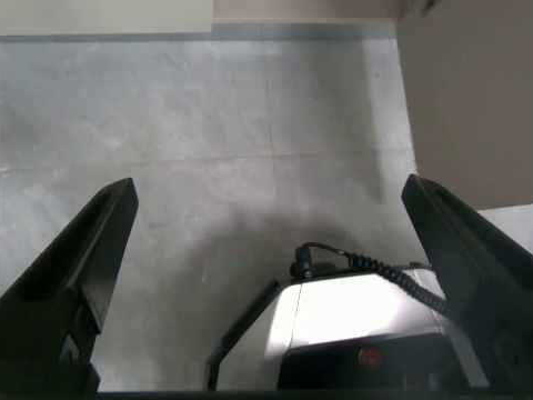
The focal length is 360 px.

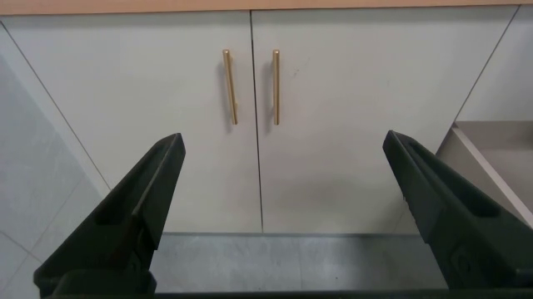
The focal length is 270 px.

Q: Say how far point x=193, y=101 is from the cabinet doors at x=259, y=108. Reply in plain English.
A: Just about 11.8 cm.
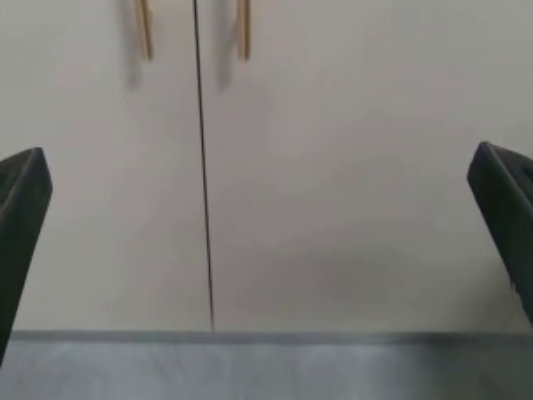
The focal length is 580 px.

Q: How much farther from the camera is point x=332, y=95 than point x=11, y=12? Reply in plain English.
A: It's 7.0 cm farther away.
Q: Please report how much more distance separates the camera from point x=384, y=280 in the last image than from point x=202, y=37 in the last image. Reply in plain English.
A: That's about 24.7 cm.
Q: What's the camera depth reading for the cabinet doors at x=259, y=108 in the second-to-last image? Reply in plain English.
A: That's 49.3 cm.
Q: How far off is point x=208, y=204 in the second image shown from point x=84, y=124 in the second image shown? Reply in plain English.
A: Roughly 32.3 cm in a straight line.
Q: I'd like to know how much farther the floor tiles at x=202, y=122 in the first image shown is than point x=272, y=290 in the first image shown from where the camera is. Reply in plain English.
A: Roughly 22.9 cm.
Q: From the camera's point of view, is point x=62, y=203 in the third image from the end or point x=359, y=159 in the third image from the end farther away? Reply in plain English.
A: Point x=359, y=159 in the third image from the end is the farther one.
